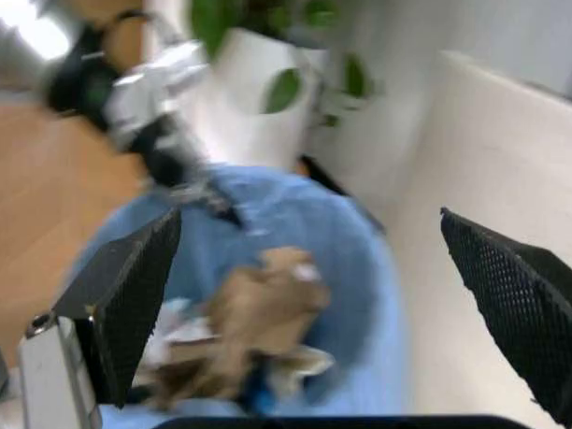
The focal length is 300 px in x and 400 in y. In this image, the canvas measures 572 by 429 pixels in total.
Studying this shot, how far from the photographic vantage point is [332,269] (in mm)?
318

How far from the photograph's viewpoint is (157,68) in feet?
0.811

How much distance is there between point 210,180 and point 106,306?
0.822ft

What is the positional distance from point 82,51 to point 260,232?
8.15 inches

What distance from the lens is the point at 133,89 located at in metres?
0.242

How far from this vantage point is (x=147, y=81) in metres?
0.246

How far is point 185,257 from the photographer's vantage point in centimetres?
33.1

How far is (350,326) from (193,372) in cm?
15.5

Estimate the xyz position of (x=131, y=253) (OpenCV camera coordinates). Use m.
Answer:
(-0.045, 0.009, 0.086)

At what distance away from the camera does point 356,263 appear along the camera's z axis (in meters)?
0.290

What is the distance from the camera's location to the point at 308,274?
300 millimetres

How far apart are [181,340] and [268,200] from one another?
0.141 metres

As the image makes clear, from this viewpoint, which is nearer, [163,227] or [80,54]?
[163,227]

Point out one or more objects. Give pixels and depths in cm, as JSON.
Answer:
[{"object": "brown paper", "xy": [263, 309], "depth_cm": 29.1}]

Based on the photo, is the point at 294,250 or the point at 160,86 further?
the point at 294,250

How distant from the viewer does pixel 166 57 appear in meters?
0.250

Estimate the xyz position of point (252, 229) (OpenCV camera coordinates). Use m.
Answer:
(-0.038, 0.013, 0.344)

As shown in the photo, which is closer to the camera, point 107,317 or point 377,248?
point 107,317
